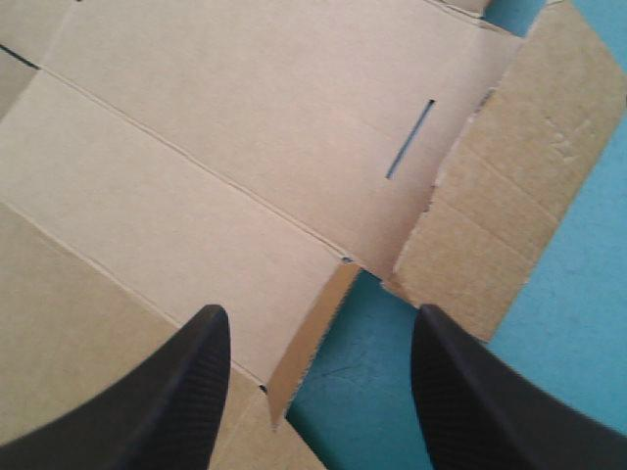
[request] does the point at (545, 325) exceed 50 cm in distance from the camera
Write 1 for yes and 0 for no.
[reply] 0
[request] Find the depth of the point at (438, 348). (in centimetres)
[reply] ~9.8 cm
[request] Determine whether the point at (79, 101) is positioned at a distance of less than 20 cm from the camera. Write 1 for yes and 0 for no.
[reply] 0
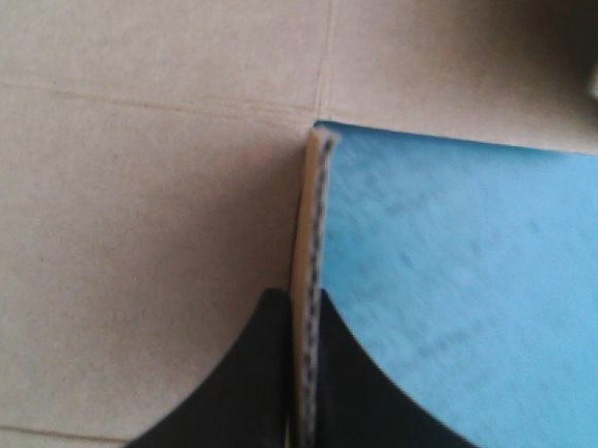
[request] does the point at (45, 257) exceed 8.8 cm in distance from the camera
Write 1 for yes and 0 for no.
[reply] 1
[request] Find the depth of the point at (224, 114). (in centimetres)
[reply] ~16.7 cm
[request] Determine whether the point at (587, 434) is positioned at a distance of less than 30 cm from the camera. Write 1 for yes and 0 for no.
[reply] 1
